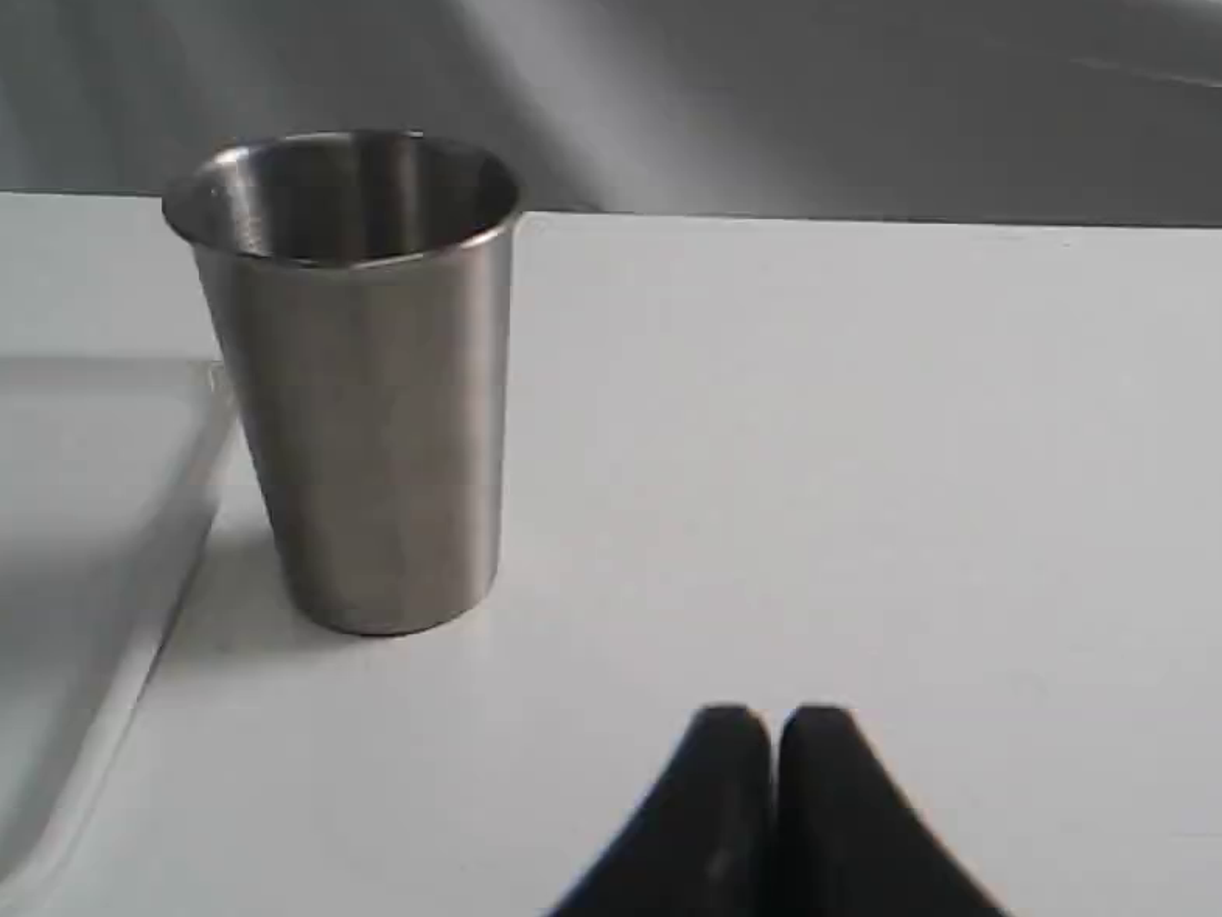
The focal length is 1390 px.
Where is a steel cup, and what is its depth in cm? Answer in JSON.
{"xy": [363, 378], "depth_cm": 33.5}
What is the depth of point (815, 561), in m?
0.439
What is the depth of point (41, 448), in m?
0.450
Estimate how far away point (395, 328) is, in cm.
32.9
